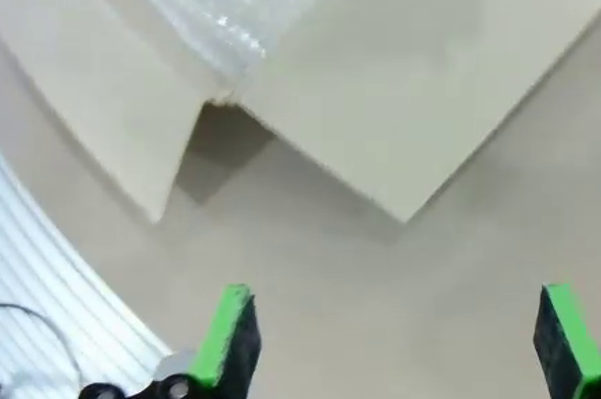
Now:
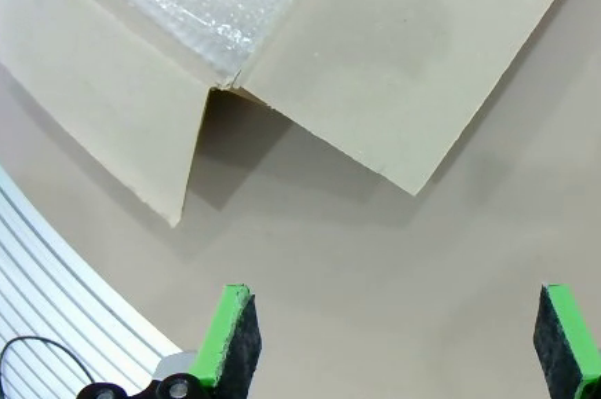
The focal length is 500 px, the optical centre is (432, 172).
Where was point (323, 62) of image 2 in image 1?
[327, 82]
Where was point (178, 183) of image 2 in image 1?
[163, 181]
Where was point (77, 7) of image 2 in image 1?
out of view
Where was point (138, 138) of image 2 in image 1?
[127, 132]
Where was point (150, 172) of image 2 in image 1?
[137, 167]
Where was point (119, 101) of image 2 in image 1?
[110, 92]
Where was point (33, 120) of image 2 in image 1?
[24, 88]
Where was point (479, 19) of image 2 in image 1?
[496, 51]
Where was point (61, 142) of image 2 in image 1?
[49, 115]
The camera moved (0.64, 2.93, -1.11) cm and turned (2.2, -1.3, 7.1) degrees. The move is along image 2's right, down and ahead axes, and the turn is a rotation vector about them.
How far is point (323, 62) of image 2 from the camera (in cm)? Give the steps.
Match in image 1: (327, 82)
Lens distortion: small
Corrected for the turn = (327, 82) rotated by (-2.2, 1.3, -7.1) degrees = (330, 115)
Disparity in y = 115 − 62 = 53 px
Pixels from centre = 115 − 172 = -57 px
Depth = (focal length × move down − pixels from centre × move ahead) ÷ disparity = (500 × 2.93 − (-57) × (-1.11)) ÷ 53 = (1465 − 63.27) ÷ 53 = 1401.73 ÷ 53 = 26.4 cm
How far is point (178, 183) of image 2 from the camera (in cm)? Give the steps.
Match in image 1: (163, 181)
Lens distortion: too large to triangulate
Depth ≈ 28.1 cm
